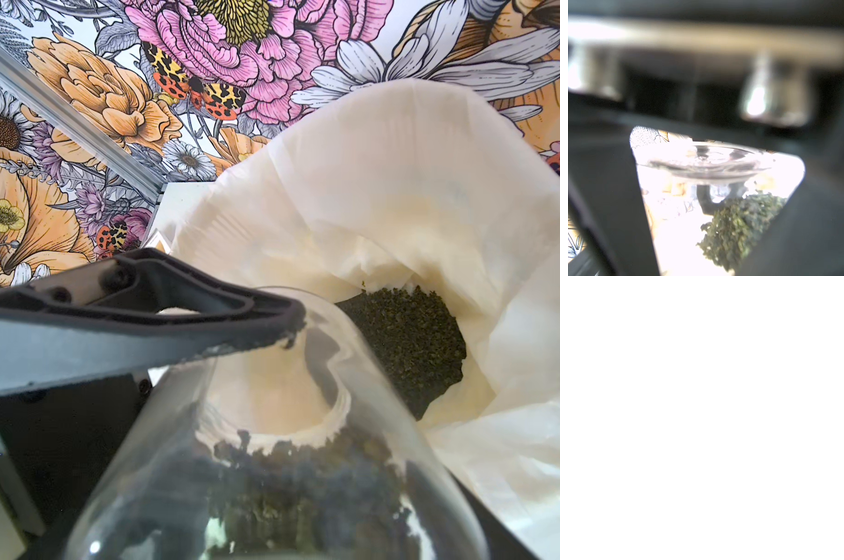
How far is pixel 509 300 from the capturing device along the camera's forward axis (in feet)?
0.638

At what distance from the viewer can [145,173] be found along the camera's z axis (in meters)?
0.786

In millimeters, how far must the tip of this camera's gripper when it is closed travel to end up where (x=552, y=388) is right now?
149

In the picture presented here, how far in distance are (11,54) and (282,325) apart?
748 millimetres

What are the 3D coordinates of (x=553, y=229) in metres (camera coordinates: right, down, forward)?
(0.133, -0.022, 0.156)

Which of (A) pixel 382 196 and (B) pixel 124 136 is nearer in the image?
(A) pixel 382 196

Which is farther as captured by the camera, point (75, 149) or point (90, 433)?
point (75, 149)

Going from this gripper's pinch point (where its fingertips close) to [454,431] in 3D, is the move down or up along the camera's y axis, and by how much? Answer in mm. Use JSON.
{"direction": "down", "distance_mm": 25}

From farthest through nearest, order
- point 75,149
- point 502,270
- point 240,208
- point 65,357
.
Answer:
point 75,149 > point 240,208 > point 502,270 > point 65,357

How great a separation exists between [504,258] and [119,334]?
8.76 inches

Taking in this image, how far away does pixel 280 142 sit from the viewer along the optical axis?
0.251 m

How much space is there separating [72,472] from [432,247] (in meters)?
0.343

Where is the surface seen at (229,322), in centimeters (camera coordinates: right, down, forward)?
(-1.3, 1.0, 7.8)

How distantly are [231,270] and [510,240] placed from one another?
8.64 inches

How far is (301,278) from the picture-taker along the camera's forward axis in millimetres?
373

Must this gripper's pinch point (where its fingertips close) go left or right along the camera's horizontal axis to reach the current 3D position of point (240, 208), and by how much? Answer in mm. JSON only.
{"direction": "left", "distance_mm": 34}

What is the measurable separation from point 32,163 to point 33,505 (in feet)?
2.346

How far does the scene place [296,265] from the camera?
0.354 metres

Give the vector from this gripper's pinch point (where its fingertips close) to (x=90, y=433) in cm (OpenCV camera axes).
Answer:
(-6.6, -0.3, 1.5)

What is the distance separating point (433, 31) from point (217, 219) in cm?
28.5

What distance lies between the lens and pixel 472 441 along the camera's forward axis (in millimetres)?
157

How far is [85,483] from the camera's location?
0.104m

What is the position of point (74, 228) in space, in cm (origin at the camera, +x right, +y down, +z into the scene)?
(-45.4, -10.6, 68.6)

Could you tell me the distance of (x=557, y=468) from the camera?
125mm

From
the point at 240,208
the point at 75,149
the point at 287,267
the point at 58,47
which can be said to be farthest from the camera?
the point at 75,149

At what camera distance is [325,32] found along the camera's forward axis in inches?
14.24
